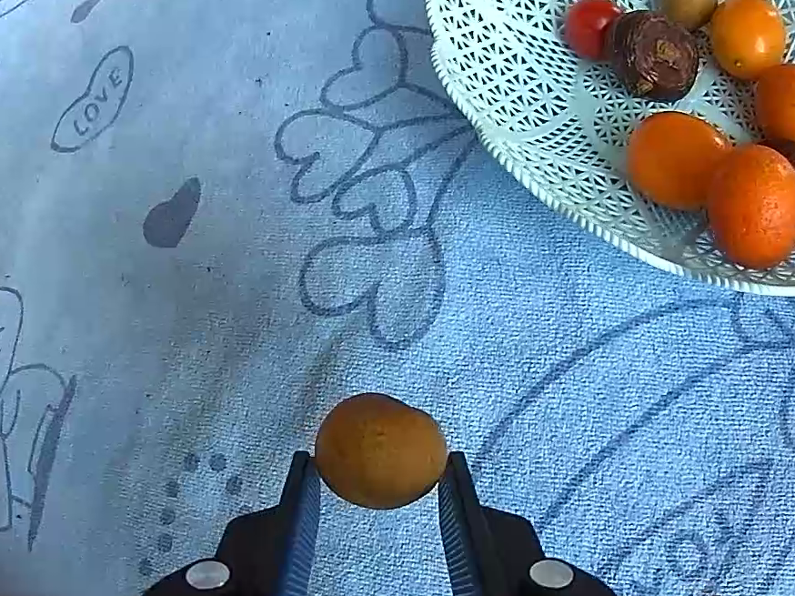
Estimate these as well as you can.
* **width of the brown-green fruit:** 2.6 cm
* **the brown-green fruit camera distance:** 10.5 cm
